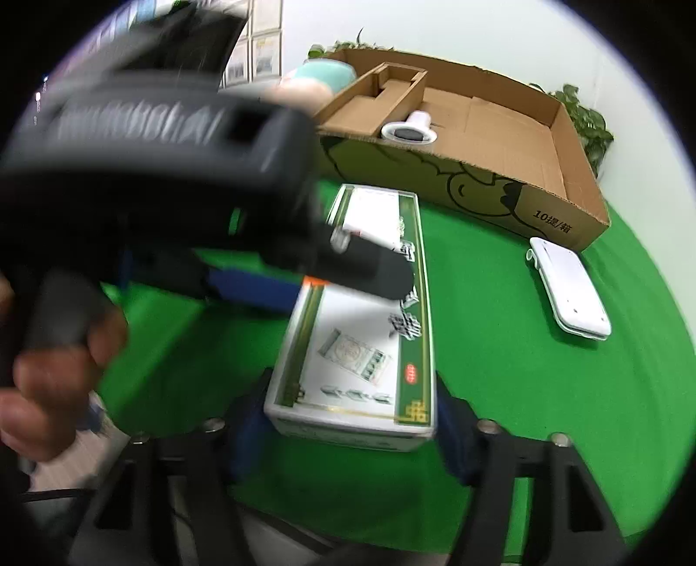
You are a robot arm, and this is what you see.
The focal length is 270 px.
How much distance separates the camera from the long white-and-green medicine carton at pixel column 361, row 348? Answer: 10.8 centimetres
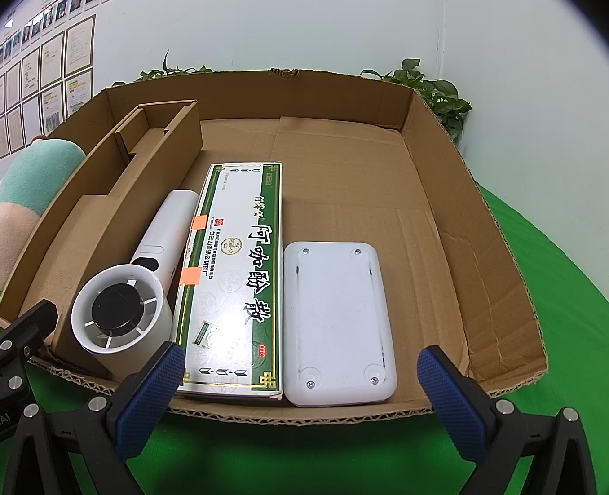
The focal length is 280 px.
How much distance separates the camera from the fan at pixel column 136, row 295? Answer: 11.3 centimetres
